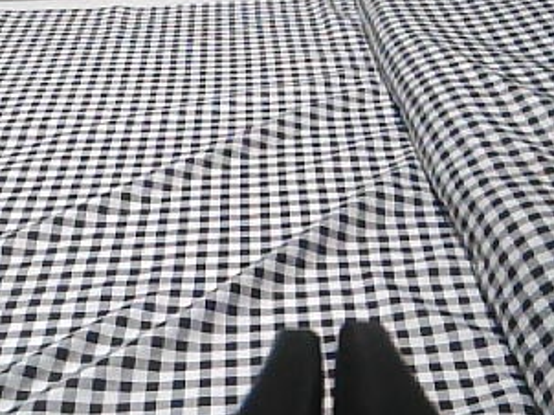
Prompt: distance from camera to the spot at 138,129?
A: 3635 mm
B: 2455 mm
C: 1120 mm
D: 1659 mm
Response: C: 1120 mm

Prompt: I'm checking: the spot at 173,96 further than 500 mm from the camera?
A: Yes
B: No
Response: A: Yes

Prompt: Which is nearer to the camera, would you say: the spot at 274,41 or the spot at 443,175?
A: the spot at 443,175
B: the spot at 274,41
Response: A: the spot at 443,175

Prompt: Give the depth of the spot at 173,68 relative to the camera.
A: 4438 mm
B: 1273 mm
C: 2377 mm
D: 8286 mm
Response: B: 1273 mm

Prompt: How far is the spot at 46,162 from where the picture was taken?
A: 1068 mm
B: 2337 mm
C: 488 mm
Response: A: 1068 mm

